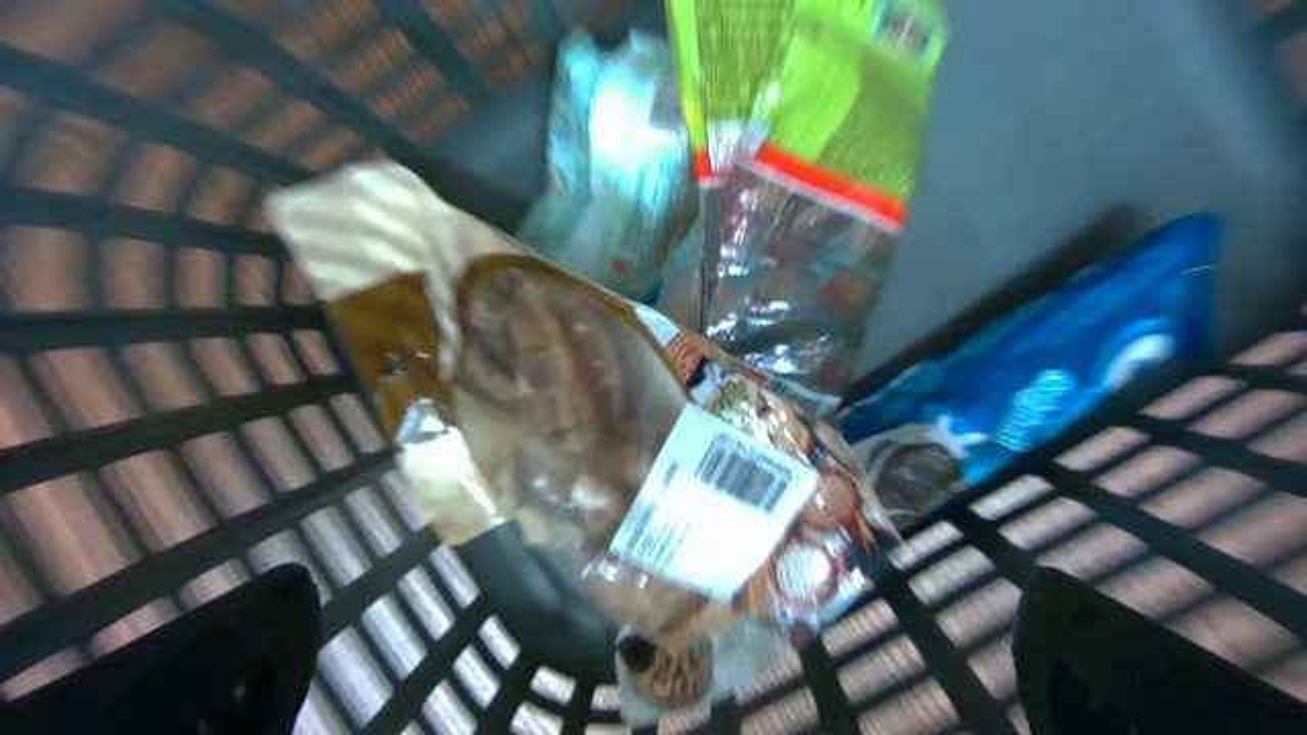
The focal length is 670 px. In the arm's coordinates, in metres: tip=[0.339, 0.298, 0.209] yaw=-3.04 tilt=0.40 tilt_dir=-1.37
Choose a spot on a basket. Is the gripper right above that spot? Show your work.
Basket: pixel (197, 468)
Where the gripper would land: (666, 470)
Offset right in the image: about -0.134 m
Offset up in the image: about 0.000 m
Image right, in the arm's axes = (cos(yaw), sin(yaw)) = (cos(-3.04), sin(-3.04)) = (-0.995, -0.101)
Image up, in the arm's axes = (-sin(yaw), cos(yaw)) = (0.101, -0.995)
Move = offset right * image right + offset up * image up = -0.134 * (-0.995, -0.101) + 0.000 * (0.101, -0.995) = (0.133, 0.014) m
New position = tip + move = (0.339, 0.298) + (0.133, 0.014) = (0.472, 0.312) m
Length of the move = sqrt(0.133^2 + 0.014^2) = 0.134 m
Lined up (within 0.02 m)? 0.134 >= 0.02, so no
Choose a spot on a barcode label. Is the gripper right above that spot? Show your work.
Barcode label: pixel (728, 488)
Where the gripper would land: (666, 470)
Offset right in the image: about 0.018 m
Offset up in the image: about -0.005 m
Image right, in the arm's axes = (cos(yaw), sin(yaw)) = (cos(-3.04), sin(-3.04)) = (-0.995, -0.101)
Image up, in the arm's axes = (-sin(yaw), cos(yaw)) = (0.101, -0.995)
Move = offset right * image right + offset up * image up = 0.018 * (-0.995, -0.101) + (-0.005) * (0.101, -0.995) = (-0.018, 0.003) m
New position = tip + move = (0.339, 0.298) + (-0.018, 0.003) = (0.321, 0.301) m
Length of the move = sqrt((-0.018)^2 + 0.003^2) = 0.018 m
Lined up (within 0.02 m)? 0.018 < 0.02, so yes
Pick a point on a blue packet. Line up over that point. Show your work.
Blue packet: pixel (987, 399)
Where the gripper would land: (666, 470)
Offset right in the image: about 0.111 m
Offset up in the image: about 0.018 m
Image right, in the arm's axes = (cos(yaw), sin(yaw)) = (cos(-3.04), sin(-3.04)) = (-0.995, -0.101)
Image up, in the arm's axes = (-sin(yaw), cos(yaw)) = (0.101, -0.995)
Move = offset right * image right + offset up * image up = 0.111 * (-0.995, -0.101) + 0.018 * (0.101, -0.995) = (-0.109, -0.029) m
New position = tip + move = (0.339, 0.298) + (-0.109, -0.029) = (0.230, 0.269) m
Length of the move = sqrt((-0.109)^2 + (-0.029)^2) = 0.113 m
Lined up to begin with (within 0.02 m)? 0.113 >= 0.02, so no
